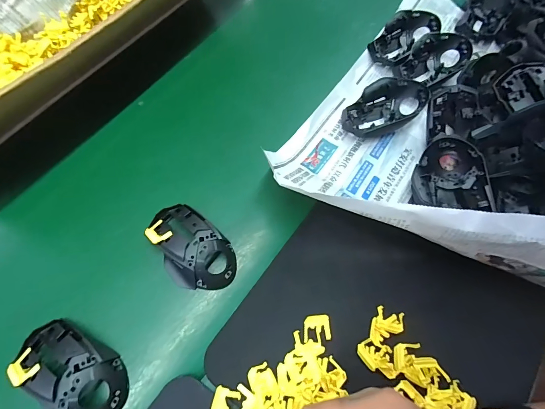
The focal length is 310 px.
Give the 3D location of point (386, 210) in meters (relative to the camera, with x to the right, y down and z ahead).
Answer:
(0.111, 0.006, 0.312)

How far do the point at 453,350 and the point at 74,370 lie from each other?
43.4cm

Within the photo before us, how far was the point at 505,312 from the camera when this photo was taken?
406 mm

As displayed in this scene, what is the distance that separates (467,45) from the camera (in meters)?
0.470

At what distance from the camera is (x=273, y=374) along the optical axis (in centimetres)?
32.6

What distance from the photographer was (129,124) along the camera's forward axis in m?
0.444

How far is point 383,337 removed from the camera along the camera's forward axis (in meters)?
0.346

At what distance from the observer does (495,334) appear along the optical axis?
40.9cm

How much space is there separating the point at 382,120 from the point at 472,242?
0.215m

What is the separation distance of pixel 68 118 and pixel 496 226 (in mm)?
615

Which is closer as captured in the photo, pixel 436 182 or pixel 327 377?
pixel 327 377

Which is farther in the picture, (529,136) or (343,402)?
(529,136)

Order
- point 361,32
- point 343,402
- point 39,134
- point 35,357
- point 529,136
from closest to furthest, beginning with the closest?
point 343,402, point 35,357, point 529,136, point 39,134, point 361,32

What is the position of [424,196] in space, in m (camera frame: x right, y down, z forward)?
(0.183, -0.011, 0.387)

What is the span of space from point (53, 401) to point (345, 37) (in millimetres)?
627

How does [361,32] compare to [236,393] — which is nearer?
[236,393]

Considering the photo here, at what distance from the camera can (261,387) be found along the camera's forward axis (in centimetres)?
31.6

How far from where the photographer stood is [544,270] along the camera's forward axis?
1.080 ft

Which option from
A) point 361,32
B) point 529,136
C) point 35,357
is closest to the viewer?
point 35,357

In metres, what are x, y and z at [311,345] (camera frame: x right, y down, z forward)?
(0.041, 0.148, 0.336)

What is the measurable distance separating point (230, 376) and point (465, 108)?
42.8 cm

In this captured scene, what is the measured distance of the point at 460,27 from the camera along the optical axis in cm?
52.0

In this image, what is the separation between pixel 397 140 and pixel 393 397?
1.133 feet
